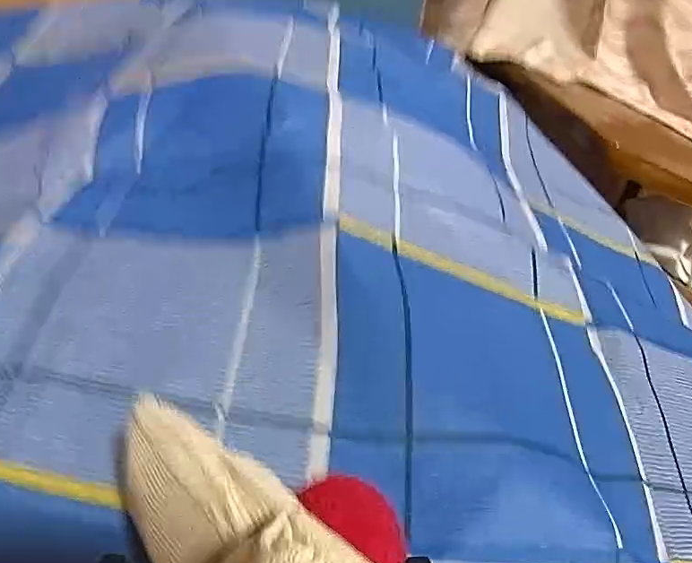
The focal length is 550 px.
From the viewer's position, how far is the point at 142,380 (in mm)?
214

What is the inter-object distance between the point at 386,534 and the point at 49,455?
0.128 m

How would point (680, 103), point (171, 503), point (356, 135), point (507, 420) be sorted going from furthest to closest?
point (680, 103)
point (356, 135)
point (507, 420)
point (171, 503)

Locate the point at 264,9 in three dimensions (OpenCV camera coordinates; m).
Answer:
(-0.074, -0.301, 0.545)

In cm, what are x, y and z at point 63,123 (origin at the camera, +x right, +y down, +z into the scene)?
(-20.5, -13.2, 36.9)

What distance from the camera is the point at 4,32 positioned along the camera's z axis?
1.674ft

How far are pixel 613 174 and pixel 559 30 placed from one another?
1.253 feet

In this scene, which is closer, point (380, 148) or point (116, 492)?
point (116, 492)

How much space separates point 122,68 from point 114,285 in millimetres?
251

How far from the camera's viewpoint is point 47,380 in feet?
0.664

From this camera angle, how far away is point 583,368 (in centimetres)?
28.2

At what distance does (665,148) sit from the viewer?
2.332ft

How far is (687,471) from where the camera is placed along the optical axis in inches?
9.83

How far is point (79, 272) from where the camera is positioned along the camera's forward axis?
25.6cm

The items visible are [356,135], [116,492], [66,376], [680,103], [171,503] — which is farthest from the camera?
[680,103]

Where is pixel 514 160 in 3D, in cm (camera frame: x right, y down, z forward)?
(15.3, -11.5, 48.1)

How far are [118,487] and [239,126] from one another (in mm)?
232

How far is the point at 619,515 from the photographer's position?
212mm

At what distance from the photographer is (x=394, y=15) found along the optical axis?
0.706 metres

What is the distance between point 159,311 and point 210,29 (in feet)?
1.003

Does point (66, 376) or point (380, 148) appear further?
point (380, 148)

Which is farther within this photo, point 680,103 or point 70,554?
point 680,103

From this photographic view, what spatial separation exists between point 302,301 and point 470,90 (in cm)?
34.9
